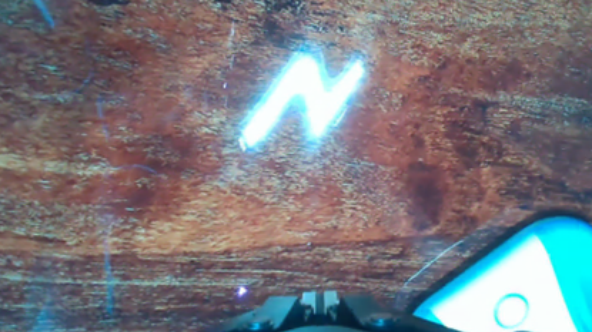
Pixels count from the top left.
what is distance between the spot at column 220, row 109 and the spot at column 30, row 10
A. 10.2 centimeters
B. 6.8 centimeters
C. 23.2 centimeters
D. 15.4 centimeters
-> A. 10.2 centimeters
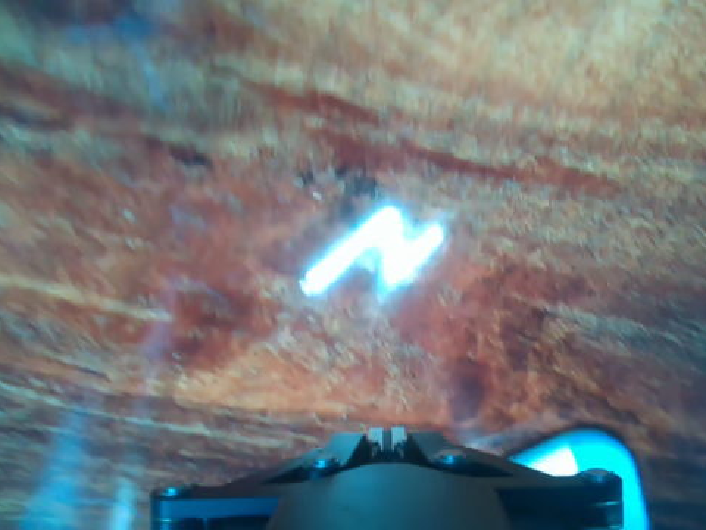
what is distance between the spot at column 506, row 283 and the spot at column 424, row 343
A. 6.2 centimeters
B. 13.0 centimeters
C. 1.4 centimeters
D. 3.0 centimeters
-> A. 6.2 centimeters
